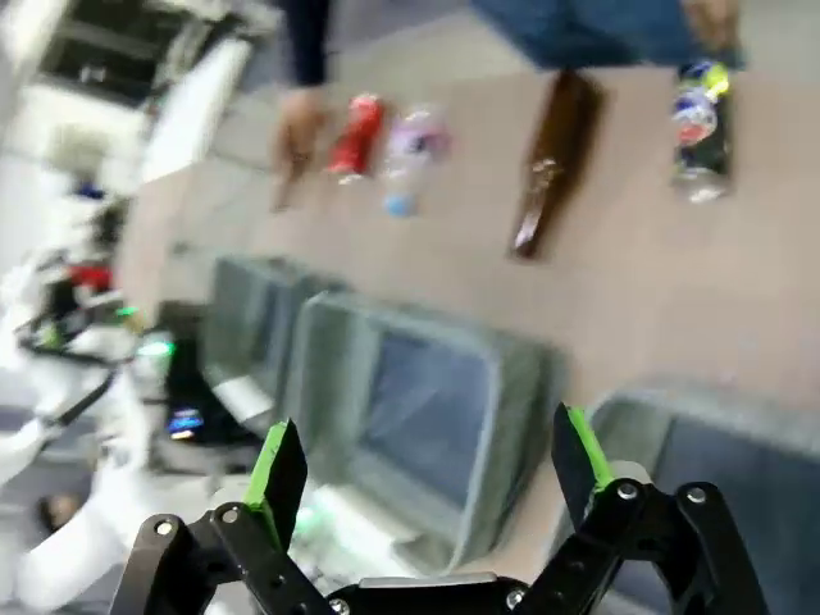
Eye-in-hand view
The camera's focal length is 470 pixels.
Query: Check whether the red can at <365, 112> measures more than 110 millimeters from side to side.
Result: no
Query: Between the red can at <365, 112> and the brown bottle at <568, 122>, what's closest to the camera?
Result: the brown bottle
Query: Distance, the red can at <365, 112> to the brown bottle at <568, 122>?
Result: 35.0 centimeters
